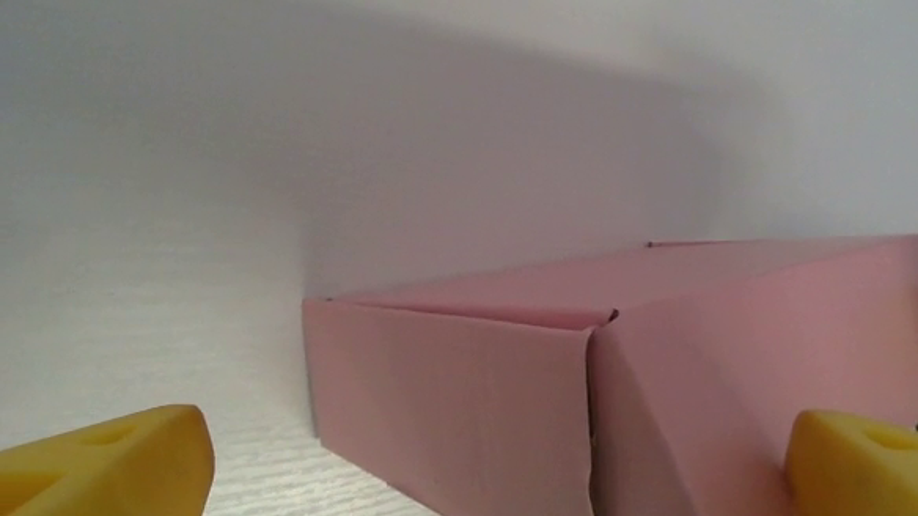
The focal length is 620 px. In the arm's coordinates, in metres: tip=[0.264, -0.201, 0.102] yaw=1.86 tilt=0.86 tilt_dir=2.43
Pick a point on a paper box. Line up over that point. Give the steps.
Paper box: at (591, 411)
Going straight down, the gripper lands at: (510, 439)
Gap right in the image: about 0.004 m
Gap up in the image: about 0.006 m
Image right, in the arm's axes = (cos(yaw), sin(yaw)) = (cos(1.86), sin(1.86)) = (-0.285, 0.958)
Image up, in the arm's axes = (-sin(yaw), cos(yaw)) = (-0.958, -0.285)
Move = gap right * image right + gap up * image up = 0.004 * (-0.285, 0.958) + 0.006 * (-0.958, -0.285) = (-0.007, 0.002) m
New position = tip + move = (0.264, -0.201) + (-0.007, 0.002) = (0.257, -0.199) m
Distance to move = sqrt((-0.007)^2 + 0.002^2) = 0.007 m
Lined up already (within 0.02 m)? 0.007 < 0.02, so yes
